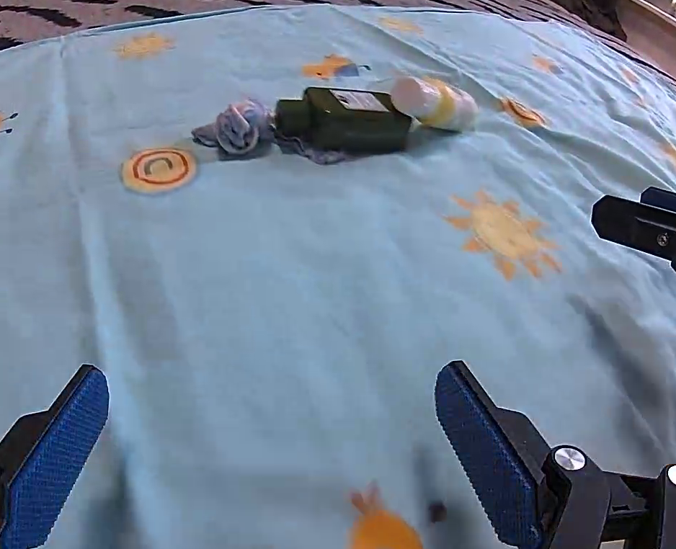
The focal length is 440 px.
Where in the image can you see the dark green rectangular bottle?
(341, 119)

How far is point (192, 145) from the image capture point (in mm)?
236

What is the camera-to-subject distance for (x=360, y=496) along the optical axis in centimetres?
13.0

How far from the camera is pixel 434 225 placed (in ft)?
0.722

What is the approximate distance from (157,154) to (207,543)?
19.8 cm

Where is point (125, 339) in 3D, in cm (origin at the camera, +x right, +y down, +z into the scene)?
(-7.8, 2.5, 15.0)

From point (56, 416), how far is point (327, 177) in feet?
0.603

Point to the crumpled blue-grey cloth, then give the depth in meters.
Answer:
(240,128), 0.220 meters

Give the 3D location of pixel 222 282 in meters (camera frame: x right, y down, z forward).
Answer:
(-0.047, 0.004, 0.175)

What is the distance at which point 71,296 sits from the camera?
15.7 cm

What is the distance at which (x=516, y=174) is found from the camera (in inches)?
10.44

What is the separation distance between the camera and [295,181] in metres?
0.226

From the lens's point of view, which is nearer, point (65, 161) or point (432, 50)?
point (65, 161)

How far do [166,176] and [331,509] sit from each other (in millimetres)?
177

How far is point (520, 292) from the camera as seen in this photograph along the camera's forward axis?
0.197 meters

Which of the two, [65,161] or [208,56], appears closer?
[65,161]

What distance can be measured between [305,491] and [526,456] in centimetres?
7.5

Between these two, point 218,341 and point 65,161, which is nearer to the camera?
point 218,341

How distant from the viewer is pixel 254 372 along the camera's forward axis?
0.498 ft
